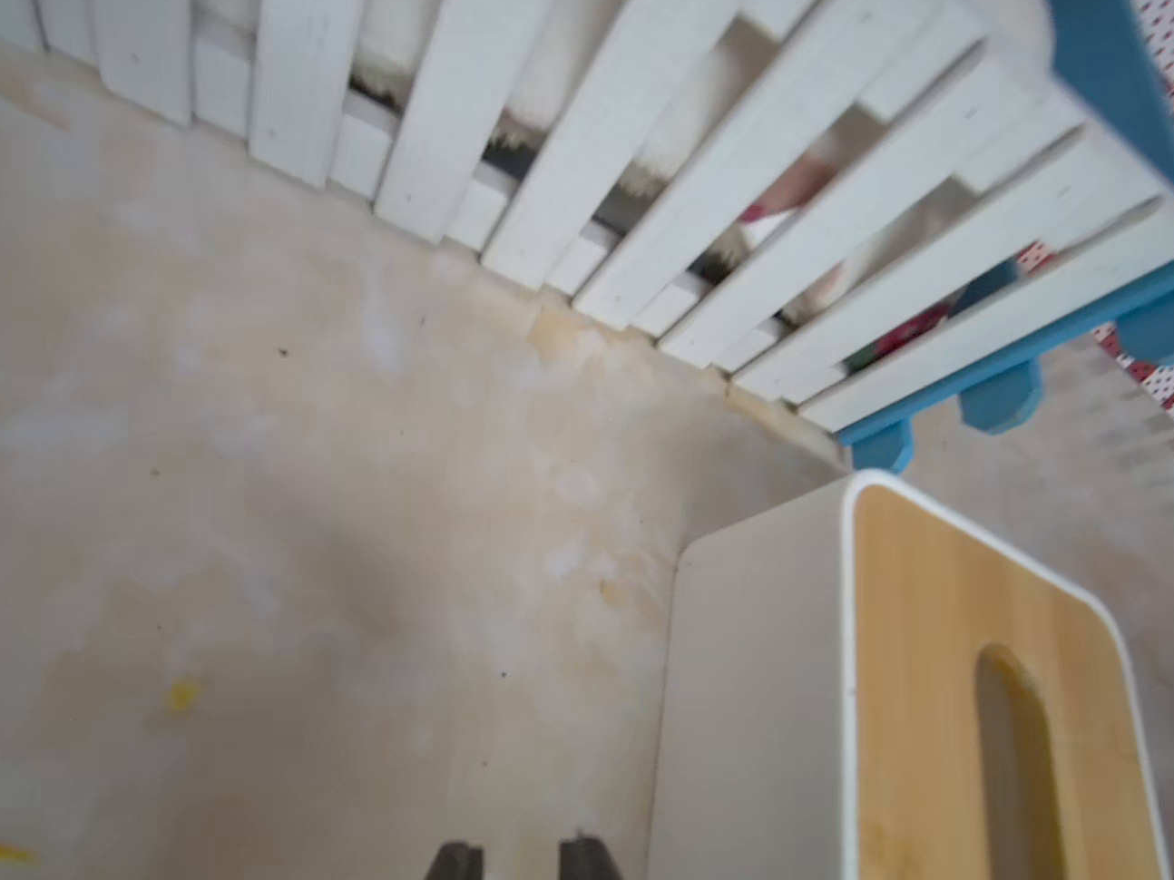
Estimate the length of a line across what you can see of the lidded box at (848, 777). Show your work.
True size ≈ 13.4 cm
Opposite edges: (657, 777), (1149, 777)
Size in the image = 1149 - 657 = 492 px
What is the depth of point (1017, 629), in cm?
15.7
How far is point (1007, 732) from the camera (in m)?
0.15
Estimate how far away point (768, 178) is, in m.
0.14
